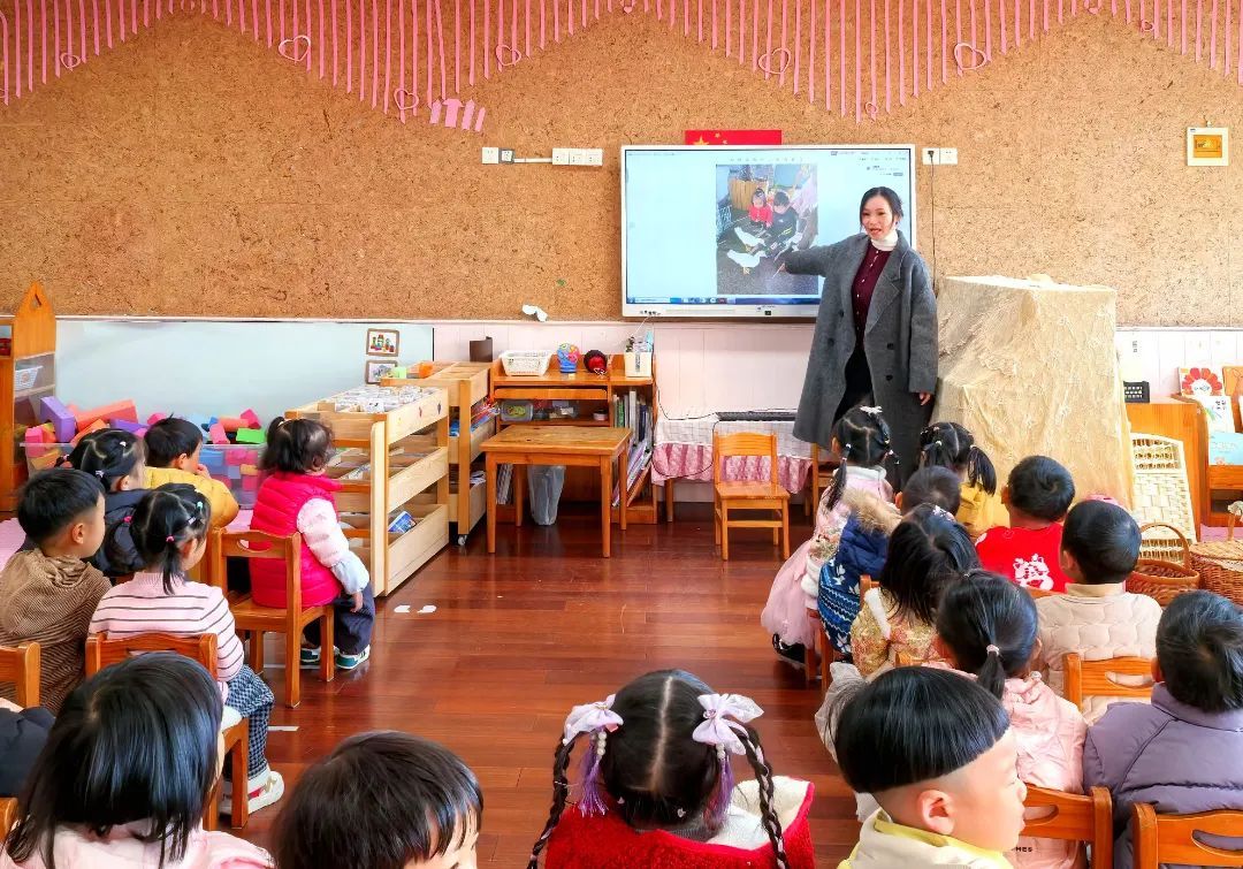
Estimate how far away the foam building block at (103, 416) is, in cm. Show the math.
Endpoints: (75, 421), (136, 410)
Real size: about 32.7 cm
Size in the image = sqrt((136 - 75)^2 + (421 - 410)^2) = 62 px
Focal length: about 1260 px
Depth = focal length * real size / size in the image = 1260 * 32.7 / 62 = 664.5 cm
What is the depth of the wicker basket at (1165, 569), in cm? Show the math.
Endpoints: (1163, 522), (1163, 607)
Real size: about 23.6 cm
Size in the image = 607 - 522 = 85 px
Depth = focal length * real size / size in the image = 1260 * 23.6 / 85 = 349.8 cm
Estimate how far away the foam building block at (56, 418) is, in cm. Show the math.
Endpoints: (41, 397), (74, 437)
Real size: about 26.4 cm
Size in the image = sqrt((74 - 41)^2 + (437 - 397)^2) = 52 px
Depth = focal length * real size / size in the image = 1260 * 26.4 / 52 = 639.7 cm
